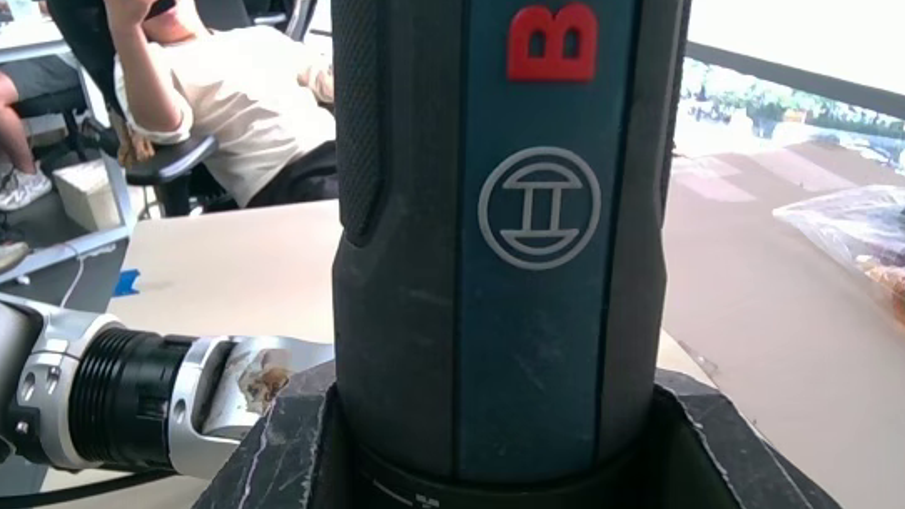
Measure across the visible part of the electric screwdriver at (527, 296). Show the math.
Real size ≈ 3.5 cm
Opposite edges: (334, 296), (662, 296)
Apparent size = 662 - 334 = 328 px
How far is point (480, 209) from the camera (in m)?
0.062
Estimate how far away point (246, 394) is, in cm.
26.1
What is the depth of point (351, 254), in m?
0.069
